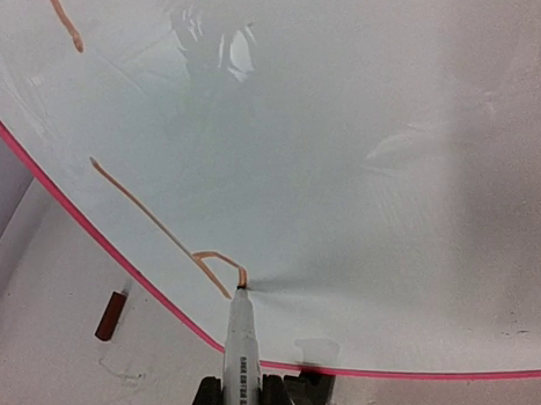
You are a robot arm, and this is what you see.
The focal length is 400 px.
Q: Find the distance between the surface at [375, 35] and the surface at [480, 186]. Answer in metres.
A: Around 0.042 metres
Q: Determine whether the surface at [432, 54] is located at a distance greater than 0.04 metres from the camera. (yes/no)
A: Yes
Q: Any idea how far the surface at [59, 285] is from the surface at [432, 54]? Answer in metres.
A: Around 0.415 metres
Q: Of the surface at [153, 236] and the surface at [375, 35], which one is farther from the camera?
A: The surface at [153, 236]
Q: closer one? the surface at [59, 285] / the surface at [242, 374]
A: The surface at [242, 374]
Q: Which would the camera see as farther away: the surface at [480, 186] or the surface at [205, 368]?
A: The surface at [205, 368]
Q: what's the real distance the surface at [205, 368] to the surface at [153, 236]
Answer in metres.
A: Around 0.144 metres
